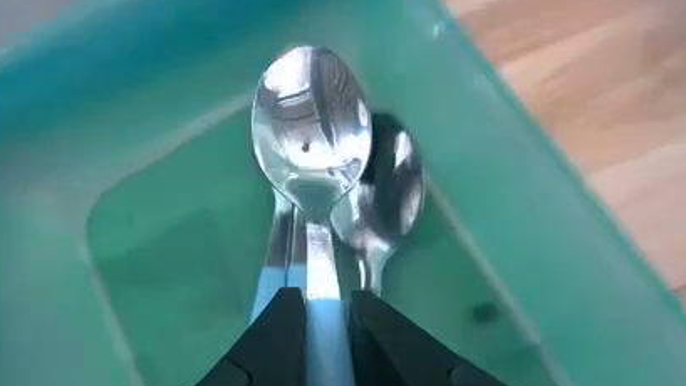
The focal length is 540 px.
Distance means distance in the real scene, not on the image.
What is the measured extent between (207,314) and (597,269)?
116 millimetres

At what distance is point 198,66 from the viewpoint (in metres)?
0.187

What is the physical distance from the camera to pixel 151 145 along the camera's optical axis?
0.185 metres

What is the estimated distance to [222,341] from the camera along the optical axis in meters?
0.164

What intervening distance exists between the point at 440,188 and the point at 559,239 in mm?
37

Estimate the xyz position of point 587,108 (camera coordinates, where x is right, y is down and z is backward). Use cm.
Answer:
(7.4, -2.6, -17.8)

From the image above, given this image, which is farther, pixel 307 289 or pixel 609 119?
pixel 609 119

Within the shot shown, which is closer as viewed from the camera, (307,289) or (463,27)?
(307,289)

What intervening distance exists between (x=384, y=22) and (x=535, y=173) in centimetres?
7.2

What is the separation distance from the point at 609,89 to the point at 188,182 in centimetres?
13.7

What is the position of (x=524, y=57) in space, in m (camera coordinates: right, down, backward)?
(0.057, -0.043, -0.185)

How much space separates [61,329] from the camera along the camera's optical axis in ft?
0.541

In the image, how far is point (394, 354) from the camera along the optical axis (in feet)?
0.253

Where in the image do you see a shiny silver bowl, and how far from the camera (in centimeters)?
[312,125], 11.7 centimeters

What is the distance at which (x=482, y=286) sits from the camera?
163 mm

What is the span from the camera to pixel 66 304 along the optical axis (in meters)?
0.169

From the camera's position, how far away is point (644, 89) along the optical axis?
0.178m
